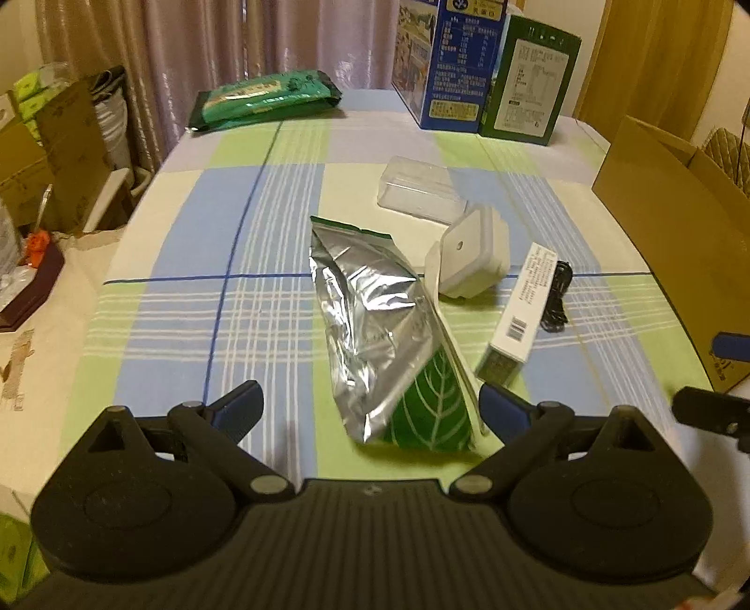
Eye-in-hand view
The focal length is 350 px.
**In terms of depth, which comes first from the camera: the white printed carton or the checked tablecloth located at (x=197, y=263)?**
the white printed carton

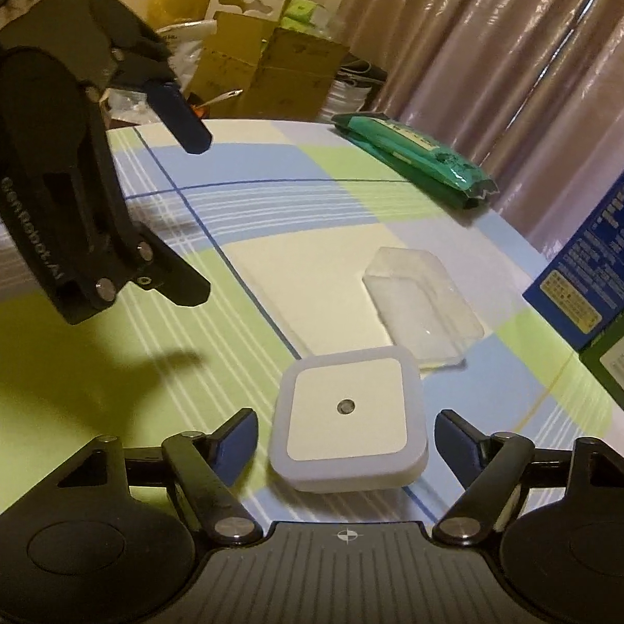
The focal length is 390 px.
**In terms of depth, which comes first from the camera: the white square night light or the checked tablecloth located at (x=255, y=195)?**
the white square night light

